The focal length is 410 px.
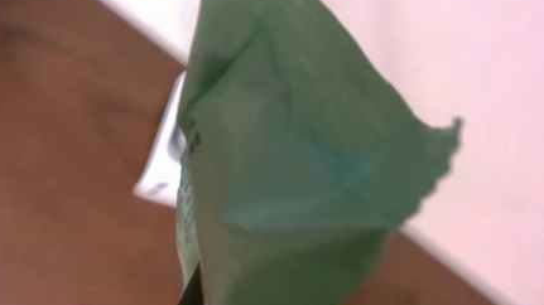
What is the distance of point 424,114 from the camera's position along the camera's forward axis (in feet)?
1.229

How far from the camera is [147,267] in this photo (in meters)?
0.383

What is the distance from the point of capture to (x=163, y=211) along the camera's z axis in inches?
15.93

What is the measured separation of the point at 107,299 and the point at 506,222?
402 mm

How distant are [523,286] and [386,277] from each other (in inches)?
6.80

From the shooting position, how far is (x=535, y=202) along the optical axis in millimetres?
404

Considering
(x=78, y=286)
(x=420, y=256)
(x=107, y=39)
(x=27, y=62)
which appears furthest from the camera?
(x=420, y=256)

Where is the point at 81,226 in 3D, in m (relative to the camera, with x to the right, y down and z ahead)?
(-0.173, 0.067, 0.364)

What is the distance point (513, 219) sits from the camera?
441mm

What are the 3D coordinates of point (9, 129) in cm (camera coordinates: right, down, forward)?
(-23.9, -2.1, 35.5)

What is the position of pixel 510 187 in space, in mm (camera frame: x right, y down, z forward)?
(225, 32, 403)

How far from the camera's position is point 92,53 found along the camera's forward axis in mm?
411

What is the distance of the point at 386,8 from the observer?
30.6 cm

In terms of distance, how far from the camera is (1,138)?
13.77 inches

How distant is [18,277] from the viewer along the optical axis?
33.0cm

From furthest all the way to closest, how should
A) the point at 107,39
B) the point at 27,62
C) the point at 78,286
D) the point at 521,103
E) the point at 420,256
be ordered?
the point at 420,256 → the point at 107,39 → the point at 27,62 → the point at 78,286 → the point at 521,103

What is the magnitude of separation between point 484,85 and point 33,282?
39.7 cm

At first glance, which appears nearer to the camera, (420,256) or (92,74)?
(92,74)

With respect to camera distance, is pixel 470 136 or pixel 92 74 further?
pixel 92 74

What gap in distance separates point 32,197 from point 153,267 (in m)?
0.126

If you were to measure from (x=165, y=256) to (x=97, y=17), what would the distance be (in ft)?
0.868

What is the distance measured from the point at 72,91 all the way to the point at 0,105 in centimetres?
6.4

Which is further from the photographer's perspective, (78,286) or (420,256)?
(420,256)
